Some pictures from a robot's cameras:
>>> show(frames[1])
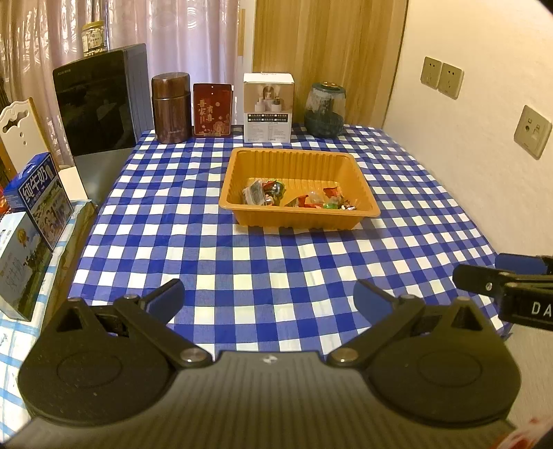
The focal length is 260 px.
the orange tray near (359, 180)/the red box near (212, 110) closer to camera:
The orange tray
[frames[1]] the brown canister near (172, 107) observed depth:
24 in
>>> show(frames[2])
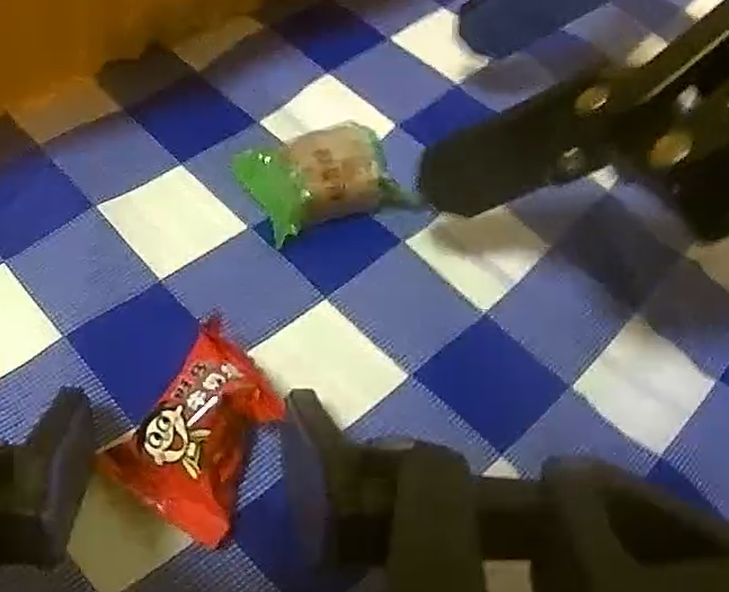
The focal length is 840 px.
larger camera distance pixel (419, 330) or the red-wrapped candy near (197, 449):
Pixel (419, 330)
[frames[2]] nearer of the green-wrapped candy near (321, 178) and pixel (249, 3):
The green-wrapped candy near (321, 178)
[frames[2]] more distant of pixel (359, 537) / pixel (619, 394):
Pixel (619, 394)
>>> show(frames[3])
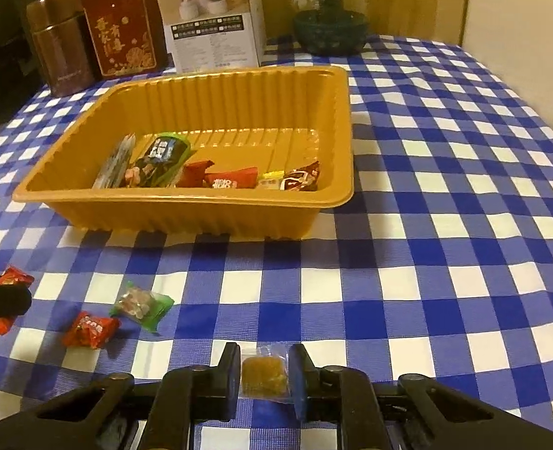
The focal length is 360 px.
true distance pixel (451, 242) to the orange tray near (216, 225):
7 in
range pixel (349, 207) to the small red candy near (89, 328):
9 in
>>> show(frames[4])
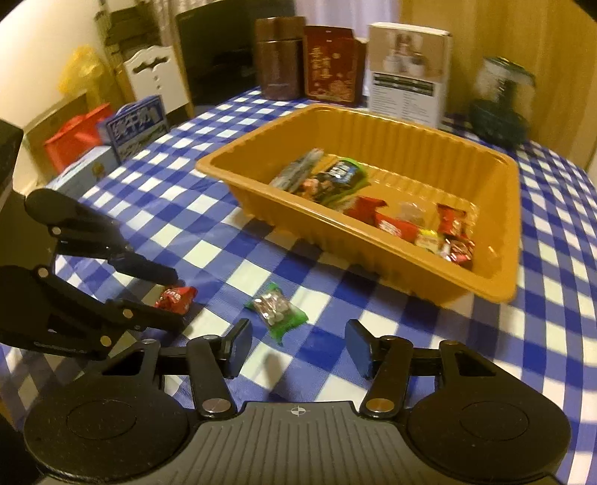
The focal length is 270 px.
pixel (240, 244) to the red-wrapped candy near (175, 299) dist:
3 in
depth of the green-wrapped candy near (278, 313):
7 in
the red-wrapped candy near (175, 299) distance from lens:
8 in
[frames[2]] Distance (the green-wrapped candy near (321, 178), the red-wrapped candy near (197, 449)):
3 in
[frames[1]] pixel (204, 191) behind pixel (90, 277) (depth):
8 in
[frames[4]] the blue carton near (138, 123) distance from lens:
28 in
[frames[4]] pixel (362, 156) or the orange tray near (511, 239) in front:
The orange tray near (511, 239)
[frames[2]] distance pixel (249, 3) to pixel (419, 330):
5 in
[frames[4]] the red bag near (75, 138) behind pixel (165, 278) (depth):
21 in
